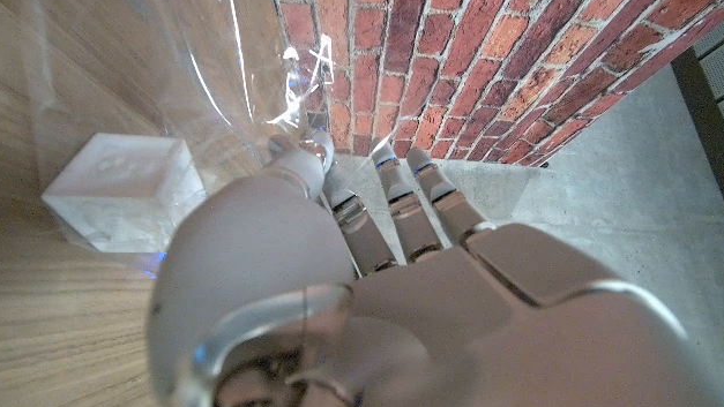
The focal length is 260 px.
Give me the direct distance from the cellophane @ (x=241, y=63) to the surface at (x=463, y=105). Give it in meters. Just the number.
0.562

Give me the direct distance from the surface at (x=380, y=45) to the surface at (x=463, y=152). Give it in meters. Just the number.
0.513

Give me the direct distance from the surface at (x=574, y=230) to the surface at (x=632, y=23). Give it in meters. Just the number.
0.653

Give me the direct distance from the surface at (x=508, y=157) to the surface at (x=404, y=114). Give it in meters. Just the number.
0.465

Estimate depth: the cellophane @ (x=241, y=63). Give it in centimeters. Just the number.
35.7

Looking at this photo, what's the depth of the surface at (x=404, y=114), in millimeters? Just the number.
741

